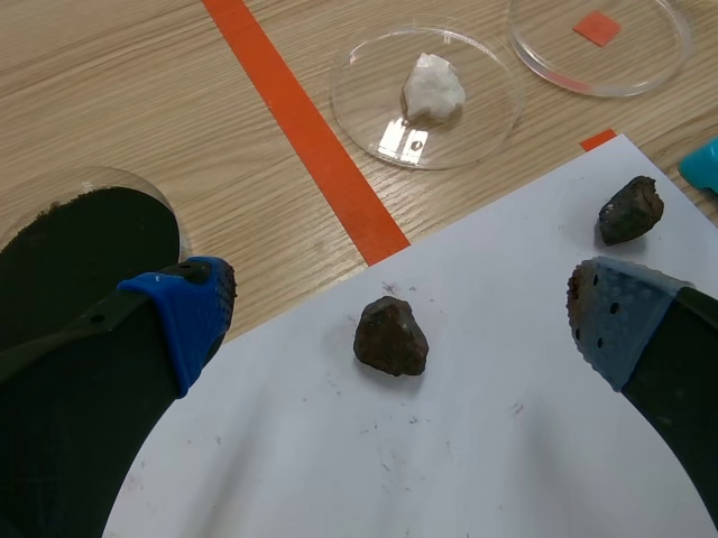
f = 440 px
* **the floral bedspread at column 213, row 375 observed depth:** no floral bedspread in view
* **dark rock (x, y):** column 392, row 334
